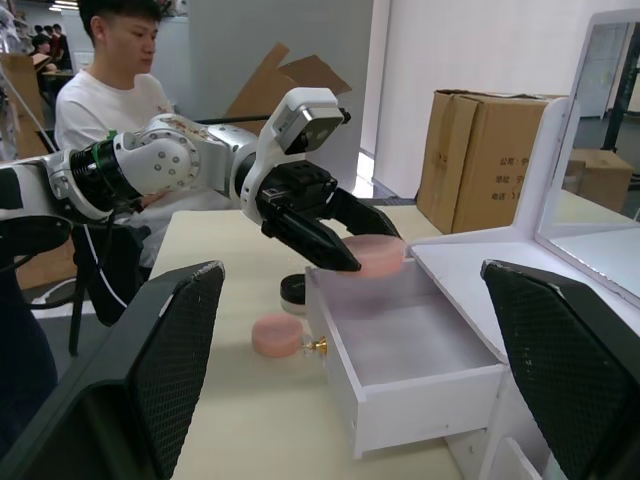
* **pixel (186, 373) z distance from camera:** 3 inches
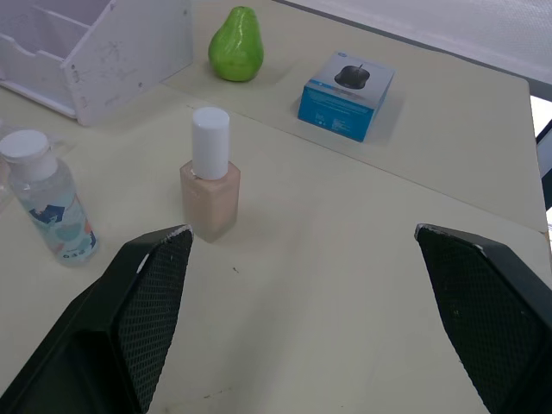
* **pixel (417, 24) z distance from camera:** 27 inches
